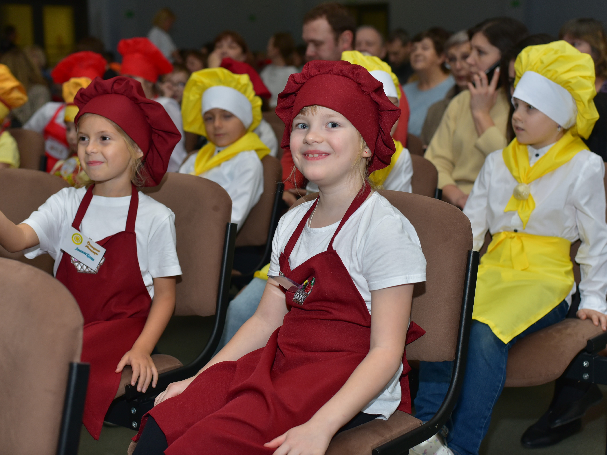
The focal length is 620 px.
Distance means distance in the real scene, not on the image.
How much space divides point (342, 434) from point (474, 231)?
3.40 ft

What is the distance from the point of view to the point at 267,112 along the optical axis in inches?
162

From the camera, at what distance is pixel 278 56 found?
5.62 metres

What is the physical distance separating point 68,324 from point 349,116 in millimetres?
700

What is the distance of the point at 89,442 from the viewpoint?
2086 mm

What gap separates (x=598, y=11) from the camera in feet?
31.2

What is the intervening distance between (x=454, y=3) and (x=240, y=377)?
1081 centimetres

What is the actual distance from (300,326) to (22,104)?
3165 millimetres

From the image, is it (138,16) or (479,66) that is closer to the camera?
(479,66)

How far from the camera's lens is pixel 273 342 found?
51.8 inches

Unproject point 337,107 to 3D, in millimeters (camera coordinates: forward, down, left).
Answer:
(1285, -248, -71)

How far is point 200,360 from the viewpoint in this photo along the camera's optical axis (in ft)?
5.34

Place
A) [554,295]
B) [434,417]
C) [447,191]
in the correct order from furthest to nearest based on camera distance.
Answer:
[447,191]
[554,295]
[434,417]

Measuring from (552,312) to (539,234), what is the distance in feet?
0.81

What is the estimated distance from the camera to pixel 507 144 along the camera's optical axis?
7.63 ft

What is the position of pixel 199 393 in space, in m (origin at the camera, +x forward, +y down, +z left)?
(1.22, 0.33, 0.20)

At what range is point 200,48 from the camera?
11532 millimetres

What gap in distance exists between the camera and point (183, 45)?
11.6 meters

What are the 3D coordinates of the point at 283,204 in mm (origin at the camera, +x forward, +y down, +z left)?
(2845, -107, 90)

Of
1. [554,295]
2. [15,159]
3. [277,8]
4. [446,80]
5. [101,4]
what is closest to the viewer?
[554,295]

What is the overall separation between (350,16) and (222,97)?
118 cm

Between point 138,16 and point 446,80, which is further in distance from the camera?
point 138,16

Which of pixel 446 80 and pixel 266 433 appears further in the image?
pixel 446 80
